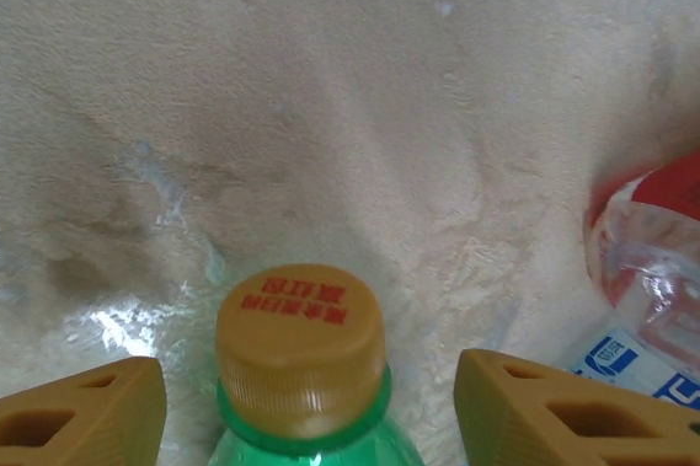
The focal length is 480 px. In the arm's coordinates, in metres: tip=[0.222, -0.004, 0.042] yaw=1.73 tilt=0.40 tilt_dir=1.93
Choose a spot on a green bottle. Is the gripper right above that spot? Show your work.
Green bottle: pixel (304, 461)
Going straight down, the gripper lands at: (305, 373)
Error right in the picture: about -0.006 m
Error up in the picture: about -0.005 m
Picture right, in the arm's axes = (cos(yaw), sin(yaw)) = (cos(1.73), sin(1.73)) = (-0.159, 0.987)
Picture up, in the arm's axes = (-sin(yaw), cos(yaw)) = (-0.987, -0.159)
Move = error right * picture right + error up * picture up = -0.006 * (-0.159, 0.987) + (-0.005) * (-0.987, -0.159) = (0.006, -0.005) m
Target = tip + move = (0.222, -0.004) + (0.006, -0.005) = (0.228, -0.009) m
Length of the move = sqrt(0.006^2 + (-0.005)^2) = 0.008 m
Lined up (within 0.02 m)? 0.008 < 0.02, so yes
